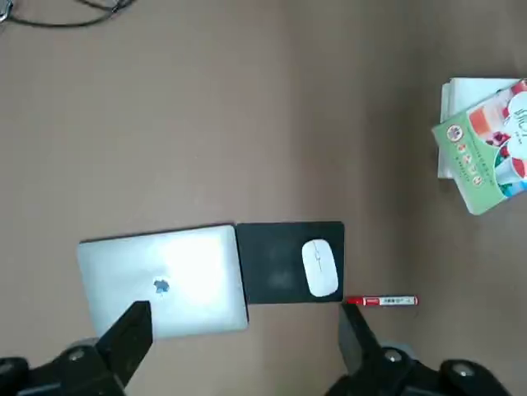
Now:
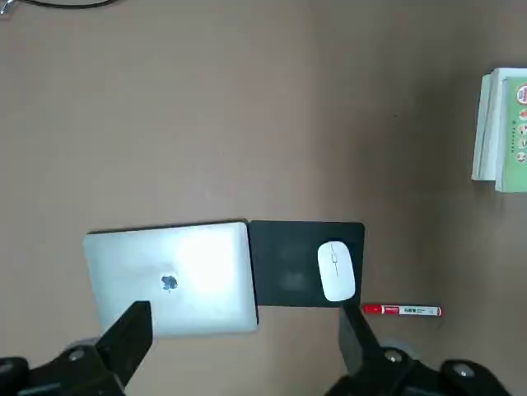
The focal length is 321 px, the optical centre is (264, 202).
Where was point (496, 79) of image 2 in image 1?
[453, 88]
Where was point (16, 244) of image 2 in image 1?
[8, 255]
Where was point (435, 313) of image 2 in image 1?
[412, 302]
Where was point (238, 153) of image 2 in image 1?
[224, 161]
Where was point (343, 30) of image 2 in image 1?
[317, 46]
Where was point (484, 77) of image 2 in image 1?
[444, 85]
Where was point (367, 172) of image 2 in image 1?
[344, 174]
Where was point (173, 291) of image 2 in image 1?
[165, 294]
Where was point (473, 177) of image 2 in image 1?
[438, 175]
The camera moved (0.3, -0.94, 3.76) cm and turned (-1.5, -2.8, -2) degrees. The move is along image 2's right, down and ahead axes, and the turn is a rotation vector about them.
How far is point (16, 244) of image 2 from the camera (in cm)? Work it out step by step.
Match in image 1: (8, 255)
Lens distortion: small
With the camera's turn undone = (8, 255) rotated by (1.5, 2.8, 2) degrees = (32, 236)
Disparity in x = 32 − 16 = 16 px
Pixels from centre = 32 − 264 = -232 px
Depth = (focal length × move right − pixels from centre × move ahead) ÷ disparity = (321 × 0.3 − (-232) × 3.76) ÷ 16 = (96.3 − (-872.32)) ÷ 16 = 968.62 ÷ 16 = 60.5 cm
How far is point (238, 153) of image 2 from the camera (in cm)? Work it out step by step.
Match in image 1: (224, 161)
Lens distortion: small
With the camera's turn undone = (224, 161) rotated by (1.5, 2.8, 2) degrees = (241, 152)
Disparity in x = 241 − 238 = 3 px, too small to triangulate
Depth by eye ≈ 56.0 cm
